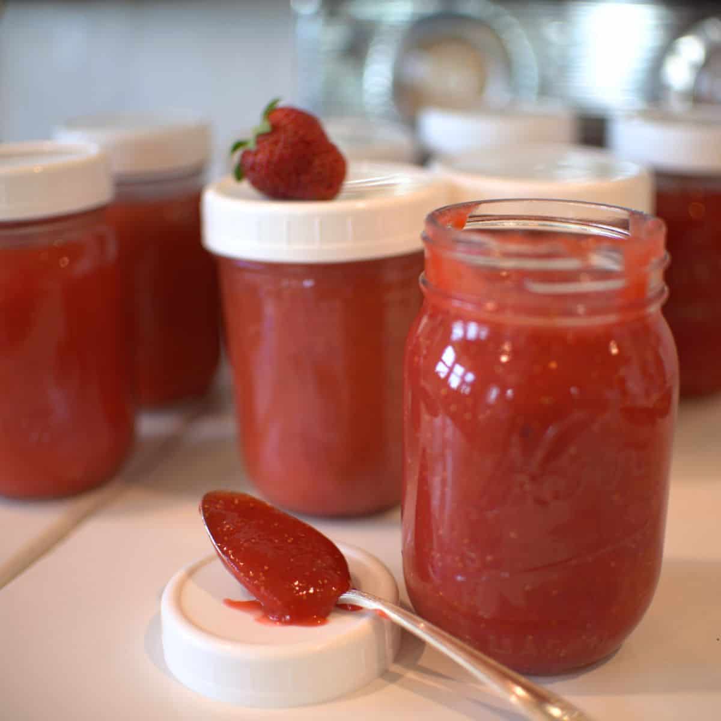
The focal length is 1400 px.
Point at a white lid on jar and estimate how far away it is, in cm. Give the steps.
Pixel: (324, 224)
Opposite edges: (202, 231), (447, 200)
Apparent size = √((447 - 202)² + (231 - 200)²) = 247 px
Real size ≈ 8.6 cm
Depth = focal length · real size / apparent size = 1400 · 8.6 / 247 = 48.7 cm
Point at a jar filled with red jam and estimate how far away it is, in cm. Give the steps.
Pixel: (539, 430)
Opposite edges: (529, 672), (547, 203)
Apparent size = √((547 - 529)² + (672 - 203)²) = 469 px
Real size ≈ 13.6 cm
Depth = focal length · real size / apparent size = 1400 · 13.6 / 469 = 40.6 cm
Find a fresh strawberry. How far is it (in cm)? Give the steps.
Pixel: (289, 156)
Opposite edges: (238, 140), (342, 182)
Apparent size = √((342 - 238)² + (182 - 140)²) = 112 px
Real size ≈ 4.0 cm
Depth = focal length · real size / apparent size = 1400 · 4.0 / 112 = 50.0 cm
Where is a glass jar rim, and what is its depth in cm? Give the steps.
Pixel: (547, 256)
Opposite edges: (428, 248), (666, 263)
Apparent size = √((666 - 428)² + (263 - 248)²) = 238 px
Real size ≈ 6.8 cm
Depth = focal length · real size / apparent size = 1400 · 6.8 / 238 = 40.0 cm
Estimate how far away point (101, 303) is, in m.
0.537
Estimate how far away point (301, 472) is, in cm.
51.8
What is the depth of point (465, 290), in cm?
40.6
